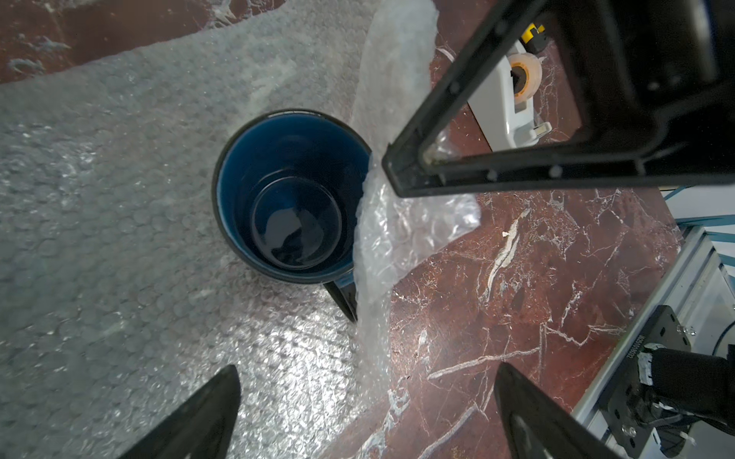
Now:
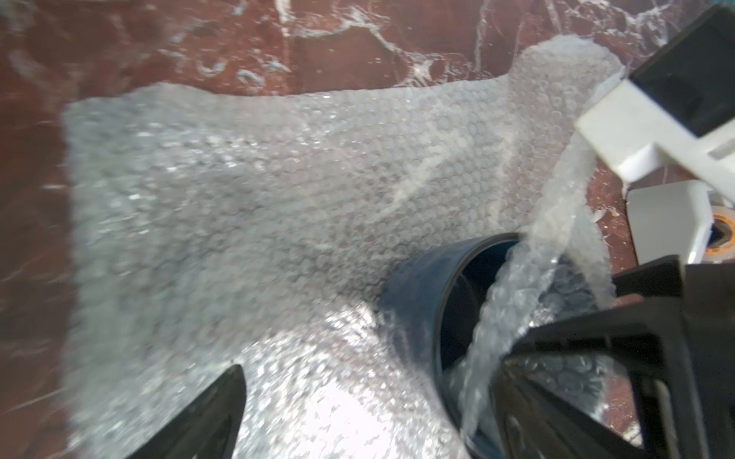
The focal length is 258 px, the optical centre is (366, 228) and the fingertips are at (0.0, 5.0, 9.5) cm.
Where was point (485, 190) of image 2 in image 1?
[320, 105]
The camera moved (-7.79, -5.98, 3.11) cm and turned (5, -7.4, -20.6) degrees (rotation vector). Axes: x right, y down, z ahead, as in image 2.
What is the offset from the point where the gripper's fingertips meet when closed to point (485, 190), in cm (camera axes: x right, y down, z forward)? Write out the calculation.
Match in image 1: (320, 105)
Lens distortion: small
With the camera's turn undone = (320, 105) rotated by (-5, 7.4, 20.6) degrees = (394, 130)
Parallax in x = 394 - 485 = -91 px
Pixels from centre = 394 - 366 = 28 px
Depth = (focal length * move right - pixels from centre * move ahead) / parallax = (258 * (-7.79) - 28 * 3.11) / (-91) = (-2009.82 - 87.08) / (-91) = -2096.9 / (-91) = 23.0 cm
Right of the camera ≈ 10.7 cm
Down from the camera ≈ -3.2 cm
Offset = (right, down, depth) - fingertips = (10.7, -3.2, 23.0) - (0.0, 5.0, 9.5) = (10.7, -8.2, 13.5) cm
Is that point where the fingertips would close? no
